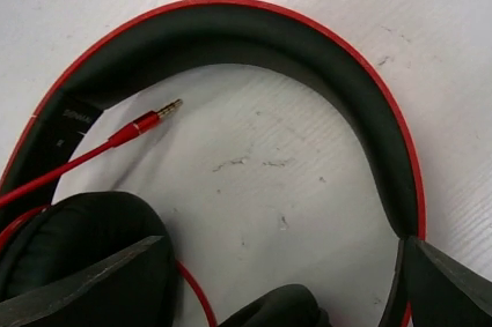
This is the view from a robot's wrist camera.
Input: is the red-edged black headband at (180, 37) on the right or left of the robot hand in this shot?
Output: left
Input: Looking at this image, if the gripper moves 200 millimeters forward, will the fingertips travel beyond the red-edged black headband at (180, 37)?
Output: Yep.
